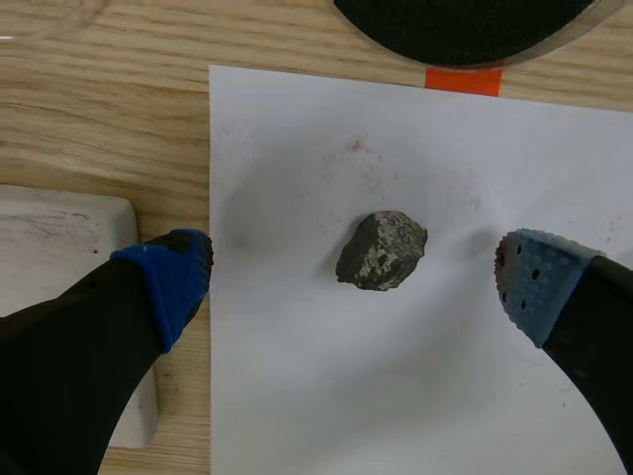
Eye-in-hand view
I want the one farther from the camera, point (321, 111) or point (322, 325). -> Point (322, 325)
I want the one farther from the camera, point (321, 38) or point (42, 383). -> Point (321, 38)
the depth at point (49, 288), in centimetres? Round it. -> 12 cm
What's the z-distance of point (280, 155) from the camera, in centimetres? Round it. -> 11 cm
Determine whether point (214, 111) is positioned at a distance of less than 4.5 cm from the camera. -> No
